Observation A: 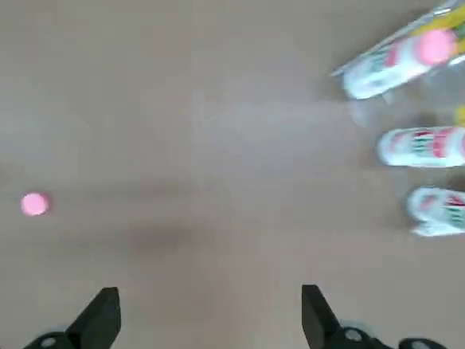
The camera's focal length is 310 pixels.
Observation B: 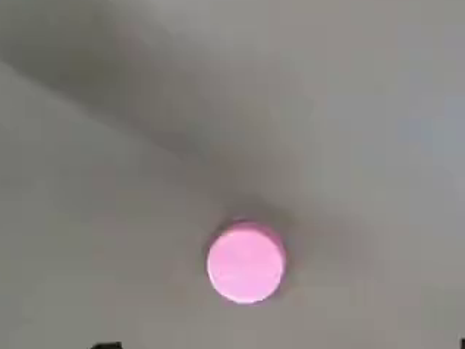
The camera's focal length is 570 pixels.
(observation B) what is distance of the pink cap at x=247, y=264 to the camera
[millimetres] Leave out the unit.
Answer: 295
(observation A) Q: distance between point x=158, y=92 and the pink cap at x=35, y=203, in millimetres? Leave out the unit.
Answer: 295
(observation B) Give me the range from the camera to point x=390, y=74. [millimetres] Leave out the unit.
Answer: 279
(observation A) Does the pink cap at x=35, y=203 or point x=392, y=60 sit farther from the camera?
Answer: pink cap at x=35, y=203
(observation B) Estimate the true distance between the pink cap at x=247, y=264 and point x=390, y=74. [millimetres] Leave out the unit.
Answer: 122
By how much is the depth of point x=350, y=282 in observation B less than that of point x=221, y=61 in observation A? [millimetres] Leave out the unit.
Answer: 250
